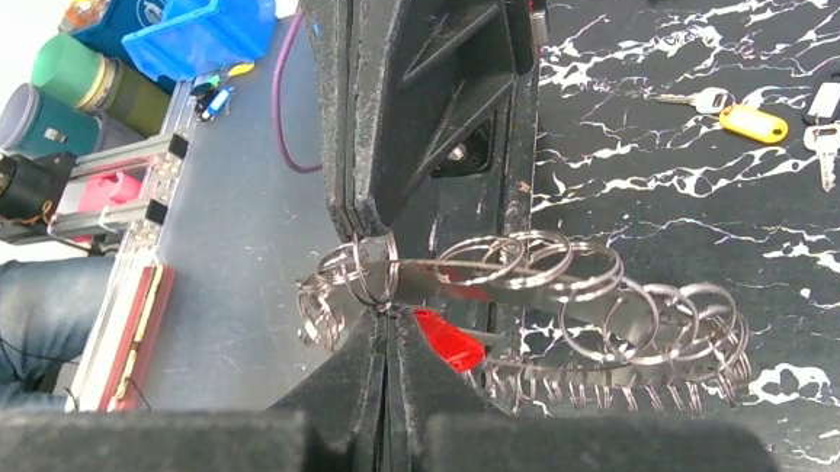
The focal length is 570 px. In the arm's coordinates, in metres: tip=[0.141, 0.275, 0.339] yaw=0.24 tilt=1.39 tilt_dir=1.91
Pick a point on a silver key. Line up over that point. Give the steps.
Silver key: pixel (824, 140)
Going straight down, the gripper lands at: (618, 461)
Gap right in the picture ~ 0.184 m
Gap up in the picture ~ 0.206 m
Picture right, in the arm's axes = (cos(yaw), sin(yaw)) = (cos(0.24), sin(0.24)) = (0.971, 0.238)
Picture up, in the arm's axes = (-sin(yaw), cos(yaw)) = (-0.238, 0.971)
Move = gap right * picture right + gap up * picture up = 0.184 * (0.971, 0.238) + 0.206 * (-0.238, 0.971) = (0.130, 0.244) m
New position = tip + move = (0.141, 0.275) + (0.130, 0.244) = (0.271, 0.519) m
Distance to move = sqrt(0.130**2 + 0.244**2) = 0.276 m
Lined up already (within 0.02 m)? 0.276 >= 0.02, so no
